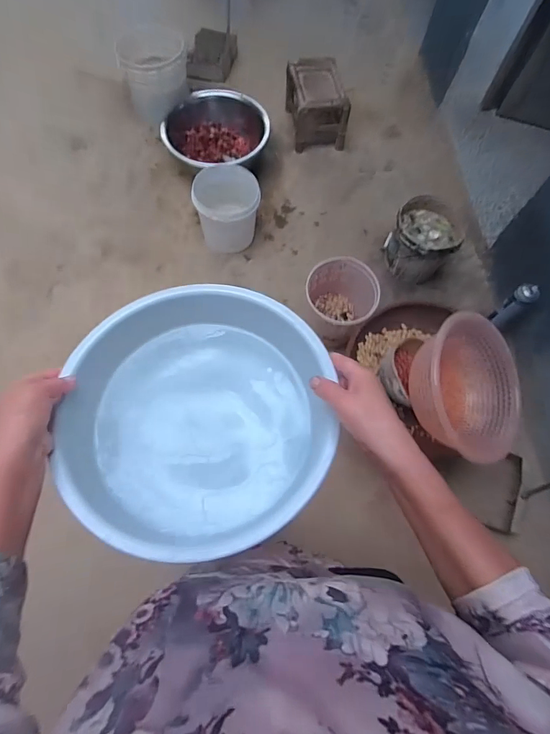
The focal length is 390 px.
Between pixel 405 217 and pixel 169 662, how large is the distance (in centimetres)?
157.0

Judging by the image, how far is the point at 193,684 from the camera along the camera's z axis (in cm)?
21.2

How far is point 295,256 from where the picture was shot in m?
1.64

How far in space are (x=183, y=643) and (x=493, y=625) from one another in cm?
26.7

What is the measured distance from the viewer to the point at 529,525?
1.33m

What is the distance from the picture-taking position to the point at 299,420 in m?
0.50

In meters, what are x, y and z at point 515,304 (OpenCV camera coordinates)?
(0.814, -0.211, 1.308)

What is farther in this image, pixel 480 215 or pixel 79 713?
pixel 480 215

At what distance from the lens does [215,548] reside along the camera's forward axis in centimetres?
38.0

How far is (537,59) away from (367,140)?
749 millimetres

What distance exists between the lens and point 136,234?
5.519 ft

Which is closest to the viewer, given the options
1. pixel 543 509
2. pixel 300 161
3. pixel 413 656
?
pixel 413 656

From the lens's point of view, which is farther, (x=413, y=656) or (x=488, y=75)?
(x=488, y=75)

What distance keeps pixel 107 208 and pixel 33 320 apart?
0.60 m

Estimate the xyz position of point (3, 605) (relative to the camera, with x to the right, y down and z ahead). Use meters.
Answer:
(-0.229, 0.201, 0.326)

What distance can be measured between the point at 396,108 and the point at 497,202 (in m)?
0.78

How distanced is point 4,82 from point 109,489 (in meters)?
2.40

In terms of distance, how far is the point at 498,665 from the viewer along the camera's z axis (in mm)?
241

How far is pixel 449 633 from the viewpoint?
262mm

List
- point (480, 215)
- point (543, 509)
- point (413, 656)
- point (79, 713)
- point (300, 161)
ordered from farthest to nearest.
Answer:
point (300, 161), point (480, 215), point (543, 509), point (413, 656), point (79, 713)

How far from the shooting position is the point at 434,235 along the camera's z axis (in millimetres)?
1460

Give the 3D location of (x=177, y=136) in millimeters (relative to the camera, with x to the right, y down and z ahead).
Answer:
(-455, -1078, 1811)

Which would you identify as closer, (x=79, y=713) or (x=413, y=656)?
(x=79, y=713)
